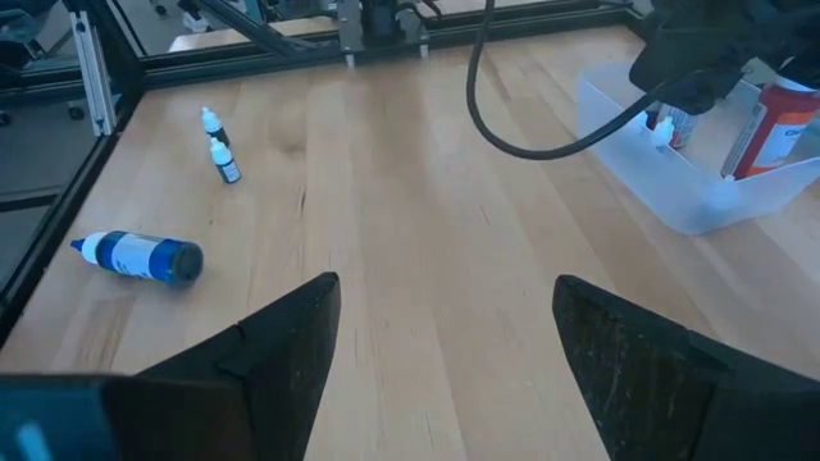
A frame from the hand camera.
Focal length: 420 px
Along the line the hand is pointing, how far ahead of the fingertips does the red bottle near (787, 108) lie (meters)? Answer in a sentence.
It's 0.186 m.
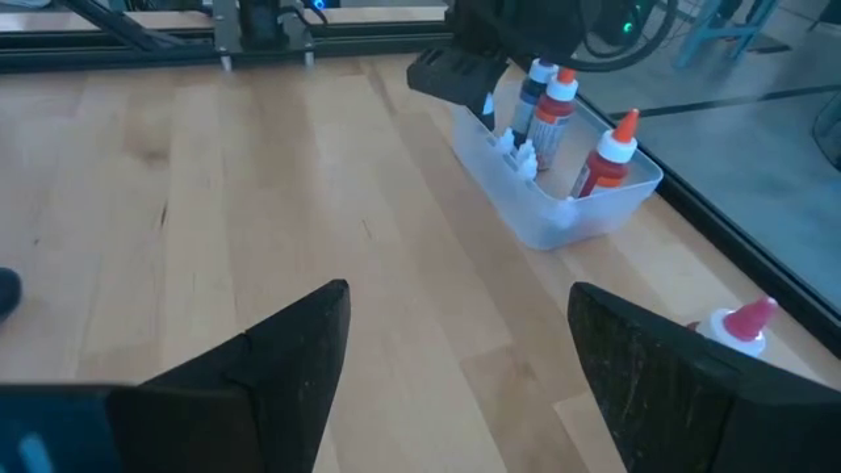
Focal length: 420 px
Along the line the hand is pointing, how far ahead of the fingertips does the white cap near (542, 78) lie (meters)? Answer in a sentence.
It's 0.365 m.
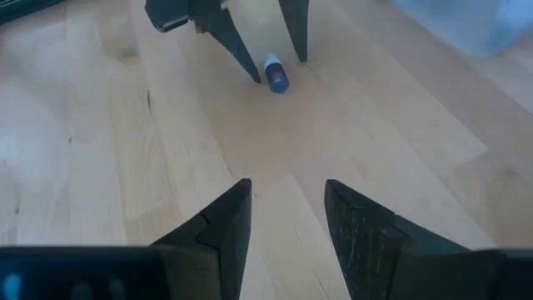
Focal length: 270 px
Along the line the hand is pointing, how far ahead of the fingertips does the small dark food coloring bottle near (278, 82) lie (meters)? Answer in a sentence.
It's 0.162 m.
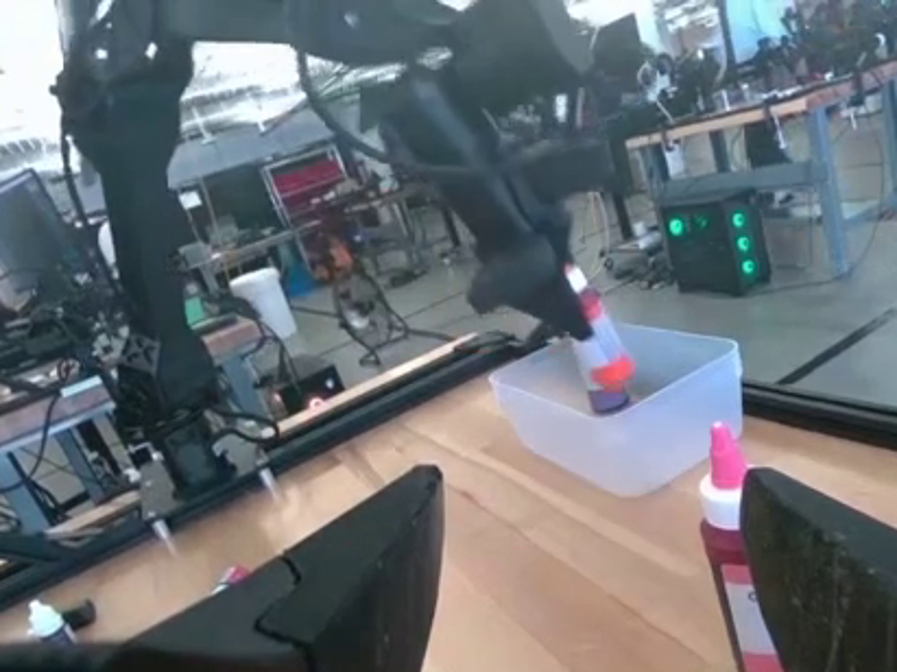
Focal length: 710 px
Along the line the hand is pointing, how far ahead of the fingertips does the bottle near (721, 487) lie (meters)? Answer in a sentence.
It's 0.151 m.
